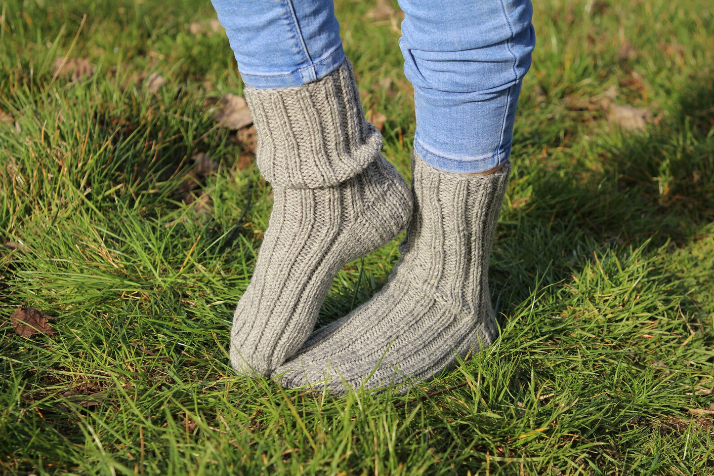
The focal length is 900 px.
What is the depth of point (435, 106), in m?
0.819
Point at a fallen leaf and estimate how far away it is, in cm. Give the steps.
Position in the image: (629, 116)
Endpoints: (608, 113), (649, 120)
Span in the image = sqrt((649 - 608)^2 + (120 - 113)^2) = 42 px
Real span ≈ 6.7 cm
Depth = focal length * real span / span in the image = 900 * 6.7 / 42 = 143.6 cm
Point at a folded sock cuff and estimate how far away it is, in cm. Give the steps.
Position in the image: (313, 131)
Endpoints: (258, 136), (374, 127)
Span in the image = sqrt((374 - 258)^2 + (136 - 127)^2) = 116 px
Real span ≈ 10.5 cm
Depth = focal length * real span / span in the image = 900 * 10.5 / 116 = 81.5 cm
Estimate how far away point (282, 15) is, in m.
0.744
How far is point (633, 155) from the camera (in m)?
1.307
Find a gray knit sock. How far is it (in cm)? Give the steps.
Position in the image: (312, 211)
Endpoints: (269, 374), (348, 63)
Span in the image = sqrt((348 - 269)^2 + (374 - 63)^2) = 321 px
Real span ≈ 30.7 cm
Depth = focal length * real span / span in the image = 900 * 30.7 / 321 = 86.1 cm
